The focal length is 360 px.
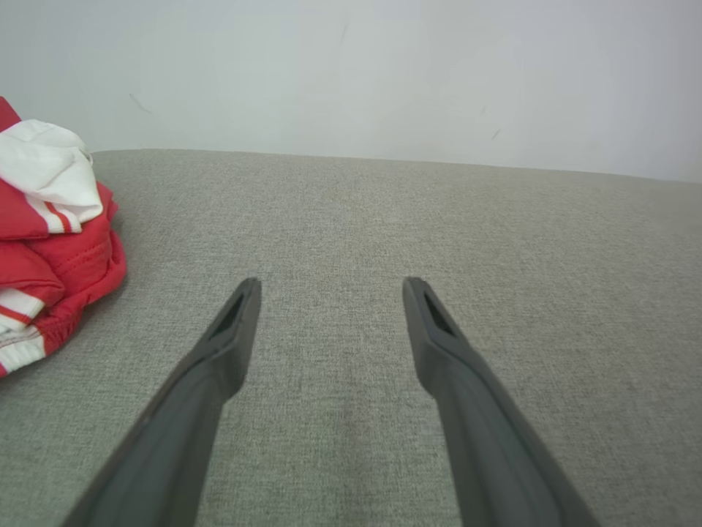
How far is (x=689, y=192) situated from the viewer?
425mm

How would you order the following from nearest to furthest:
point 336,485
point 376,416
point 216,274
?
1. point 336,485
2. point 376,416
3. point 216,274

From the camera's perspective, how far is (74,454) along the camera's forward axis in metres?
0.140

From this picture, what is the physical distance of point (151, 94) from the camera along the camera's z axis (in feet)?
1.663

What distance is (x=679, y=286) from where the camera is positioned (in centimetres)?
25.6

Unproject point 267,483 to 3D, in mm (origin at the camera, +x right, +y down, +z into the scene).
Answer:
(-34, 90, 144)

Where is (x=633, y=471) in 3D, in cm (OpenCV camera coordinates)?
(12.5, 9.2, 16.2)

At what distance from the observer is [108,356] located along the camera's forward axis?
172 mm

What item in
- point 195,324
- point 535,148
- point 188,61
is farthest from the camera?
point 535,148

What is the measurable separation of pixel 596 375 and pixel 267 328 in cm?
17.6

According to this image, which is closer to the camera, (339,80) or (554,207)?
(554,207)

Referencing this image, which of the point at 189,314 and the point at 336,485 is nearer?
the point at 336,485

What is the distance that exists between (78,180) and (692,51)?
2.676 ft

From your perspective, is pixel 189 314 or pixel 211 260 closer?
pixel 189 314

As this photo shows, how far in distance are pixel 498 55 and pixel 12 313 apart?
624 mm

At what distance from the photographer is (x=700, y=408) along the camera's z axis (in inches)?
7.36

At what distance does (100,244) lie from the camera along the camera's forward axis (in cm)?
18.6

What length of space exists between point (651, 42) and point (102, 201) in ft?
2.442

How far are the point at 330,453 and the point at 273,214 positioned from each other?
0.181 m

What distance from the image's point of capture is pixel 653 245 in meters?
0.297

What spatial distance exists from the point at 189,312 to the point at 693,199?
525mm

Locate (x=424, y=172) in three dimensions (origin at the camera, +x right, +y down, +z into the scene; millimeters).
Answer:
(78, -98, 389)

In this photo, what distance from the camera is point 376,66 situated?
520mm
